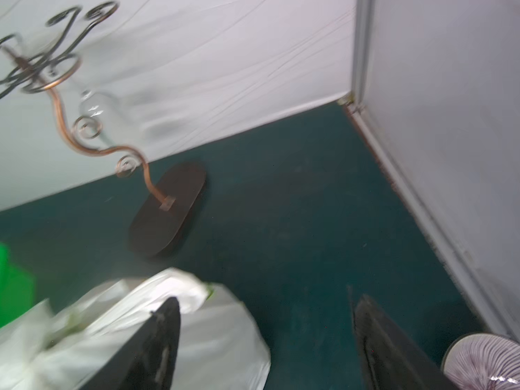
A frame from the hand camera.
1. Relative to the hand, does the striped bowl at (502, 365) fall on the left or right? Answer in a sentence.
To center on the striped bowl at (502, 365), the arm must translate right.
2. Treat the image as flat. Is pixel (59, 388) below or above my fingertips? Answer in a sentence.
In the image, pixel (59, 388) is below the fingertips.
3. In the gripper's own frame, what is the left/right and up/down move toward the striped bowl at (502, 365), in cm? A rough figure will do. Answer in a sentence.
In the tool frame, pointing the fingers straight at the striped bowl at (502, 365) calls for a shift of 26 centimetres right and 21 centimetres down.
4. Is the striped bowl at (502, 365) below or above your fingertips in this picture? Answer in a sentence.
In the picture, the striped bowl at (502, 365) is below the fingertips.
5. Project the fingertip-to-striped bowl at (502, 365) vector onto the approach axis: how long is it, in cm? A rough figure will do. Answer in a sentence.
Moving straight along its axis, the tool tip reaches the level of the striped bowl at (502, 365) after 9 centimetres.
